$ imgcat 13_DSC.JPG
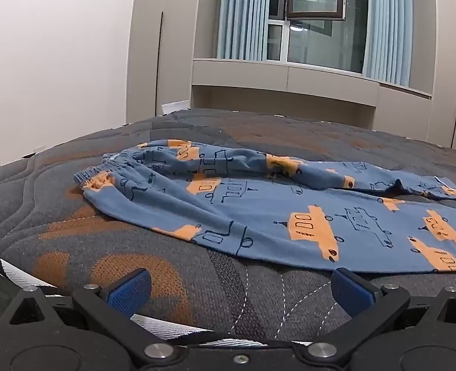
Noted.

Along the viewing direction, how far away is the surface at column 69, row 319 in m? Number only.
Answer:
0.08
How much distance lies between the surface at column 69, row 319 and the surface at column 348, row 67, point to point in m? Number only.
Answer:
2.99
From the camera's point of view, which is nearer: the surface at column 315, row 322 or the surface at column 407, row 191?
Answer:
surface at column 315, row 322
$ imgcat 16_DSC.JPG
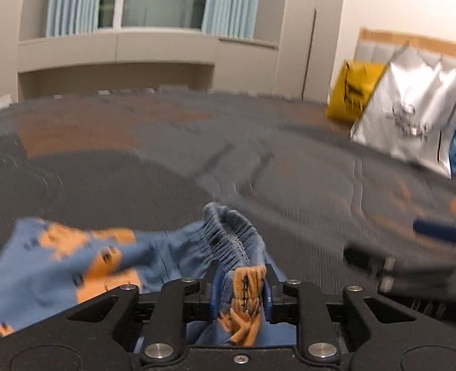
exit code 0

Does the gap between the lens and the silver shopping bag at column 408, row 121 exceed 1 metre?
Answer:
Nope
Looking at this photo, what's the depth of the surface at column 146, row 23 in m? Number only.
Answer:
2.16
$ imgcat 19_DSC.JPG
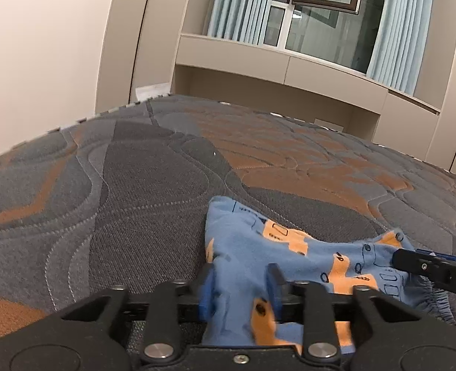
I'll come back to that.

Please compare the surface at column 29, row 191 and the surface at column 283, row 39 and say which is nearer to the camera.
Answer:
surface at column 29, row 191
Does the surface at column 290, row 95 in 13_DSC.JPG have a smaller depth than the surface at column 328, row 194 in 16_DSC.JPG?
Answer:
Nope
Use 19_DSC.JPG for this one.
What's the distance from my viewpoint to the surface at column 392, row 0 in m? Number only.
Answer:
1.63
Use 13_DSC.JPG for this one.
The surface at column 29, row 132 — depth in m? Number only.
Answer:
1.22
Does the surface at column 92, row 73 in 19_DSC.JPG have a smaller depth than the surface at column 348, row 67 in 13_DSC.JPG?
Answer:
Yep
